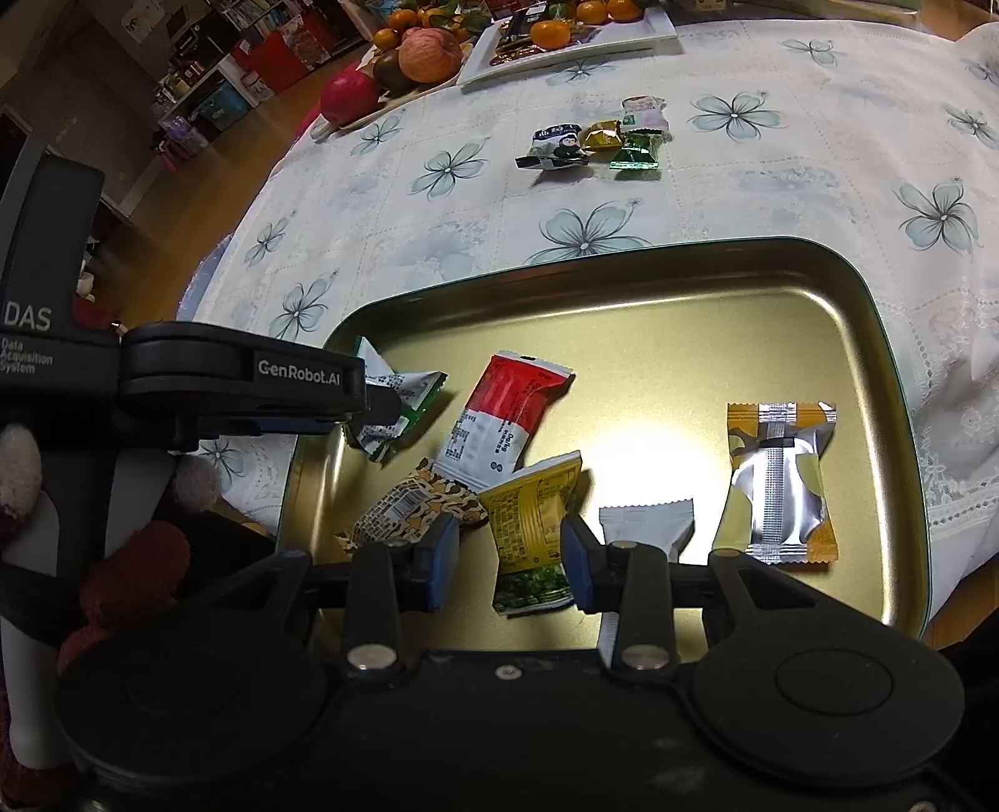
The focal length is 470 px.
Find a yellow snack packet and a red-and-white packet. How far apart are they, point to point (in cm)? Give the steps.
Yellow snack packet: pixel (525, 508), depth ≈ 19.4 cm
Red-and-white packet: pixel (501, 415), depth ≈ 23.3 cm
Offset in the image plane ≈ 4.1 cm
Depth offset = 23.3 - 19.4 = 3.9 cm
Total distance = √(offset in the image plane² + depth offset²) = √(4.1² + 3.9²) = 5.7 cm
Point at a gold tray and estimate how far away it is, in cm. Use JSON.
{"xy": [674, 333], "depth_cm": 22.8}
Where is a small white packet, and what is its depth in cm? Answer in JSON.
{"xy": [657, 525], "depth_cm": 17.8}
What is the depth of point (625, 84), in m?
0.346
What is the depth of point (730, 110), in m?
0.287
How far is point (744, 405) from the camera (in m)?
0.197
